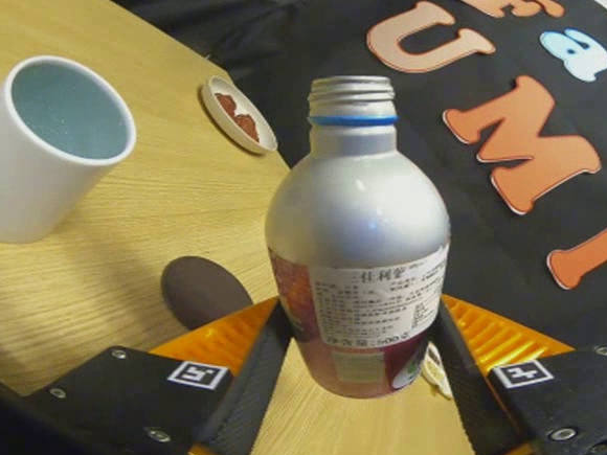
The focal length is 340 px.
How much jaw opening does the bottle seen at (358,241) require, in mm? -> 61 mm or so.
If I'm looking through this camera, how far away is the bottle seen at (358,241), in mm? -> Roughly 96 mm.
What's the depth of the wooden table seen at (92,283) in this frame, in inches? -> That's 6.2 in.
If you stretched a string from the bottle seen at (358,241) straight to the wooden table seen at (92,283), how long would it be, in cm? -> Somewhere around 18.2 cm.
